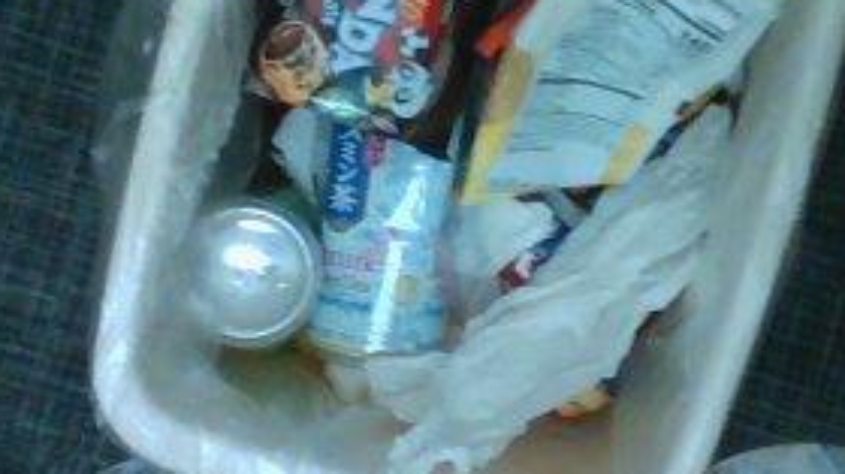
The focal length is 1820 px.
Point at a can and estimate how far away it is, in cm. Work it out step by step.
Pixel: (248, 258)
Opposite edges: (250, 197), (250, 348)
Size in the image = 348 - 197 = 151 px
True size ≈ 5.5 cm
Distance from the camera = focal length * true size / size in the image = 1820 * 5.5 / 151 = 66.3 cm
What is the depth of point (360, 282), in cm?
63.8
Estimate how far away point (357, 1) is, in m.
0.604
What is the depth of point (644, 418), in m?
0.634
